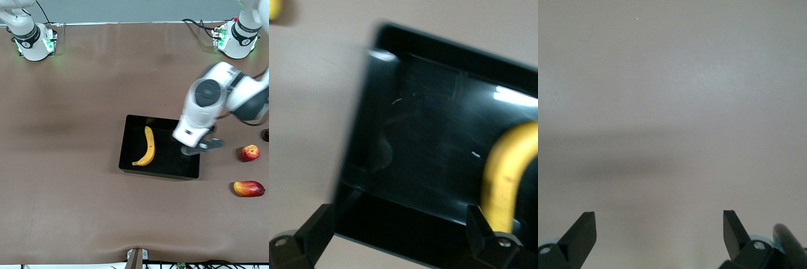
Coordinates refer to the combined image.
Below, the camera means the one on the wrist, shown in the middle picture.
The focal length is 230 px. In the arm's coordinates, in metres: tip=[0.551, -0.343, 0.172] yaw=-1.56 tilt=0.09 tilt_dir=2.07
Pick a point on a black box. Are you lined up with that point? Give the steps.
Black box: at (424, 129)
Going straight down, the gripper lands at: (417, 157)
Error right in the image ~ 0.012 m
Error up in the image ~ 0.043 m
Image right, in the arm's axes = (cos(yaw), sin(yaw)) = (cos(-1.56), sin(-1.56)) = (0.011, -1.000)
Image up, in the arm's axes = (-sin(yaw), cos(yaw)) = (1.000, 0.011)
Move = error right * image right + error up * image up = 0.012 * (0.011, -1.000) + 0.043 * (1.000, 0.011) = (0.043, -0.012) m
New position = tip + move = (0.551, -0.343) + (0.043, -0.012) = (0.594, -0.355) m
Distance to move = sqrt(0.043**2 + (-0.012)**2) = 0.045 m
Lined up (within 0.02 m)? 0.045 >= 0.02, so no
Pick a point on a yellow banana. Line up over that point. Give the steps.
Yellow banana: at (508, 170)
Going straight down, the gripper lands at: (417, 157)
Error right in the image ~ 0.122 m
Error up in the image ~ -0.007 m
Image right, in the arm's axes = (cos(yaw), sin(yaw)) = (cos(-1.56), sin(-1.56)) = (0.011, -1.000)
Image up, in the arm's axes = (-sin(yaw), cos(yaw)) = (1.000, 0.011)
Move = error right * image right + error up * image up = 0.122 * (0.011, -1.000) + (-0.007) * (1.000, 0.011) = (-0.006, -0.122) m
New position = tip + move = (0.551, -0.343) + (-0.006, -0.122) = (0.545, -0.465) m
Distance to move = sqrt((-0.006)**2 + (-0.122)**2) = 0.122 m
Already lined up (within 0.02 m)? 0.122 >= 0.02, so no
